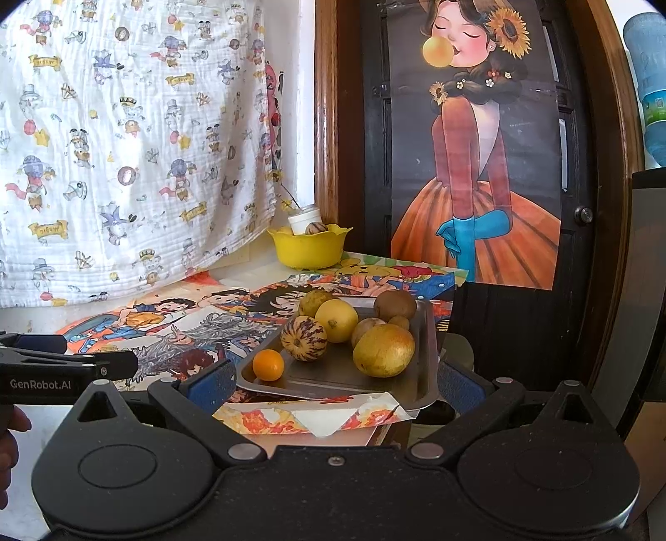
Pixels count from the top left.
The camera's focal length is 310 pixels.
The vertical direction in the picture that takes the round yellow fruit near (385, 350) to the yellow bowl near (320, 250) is up.
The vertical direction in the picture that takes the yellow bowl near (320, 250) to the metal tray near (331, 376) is down.
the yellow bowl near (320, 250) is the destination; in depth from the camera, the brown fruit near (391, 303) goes farther
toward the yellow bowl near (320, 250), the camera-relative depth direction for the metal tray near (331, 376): farther
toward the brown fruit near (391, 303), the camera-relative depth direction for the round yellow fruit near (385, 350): farther
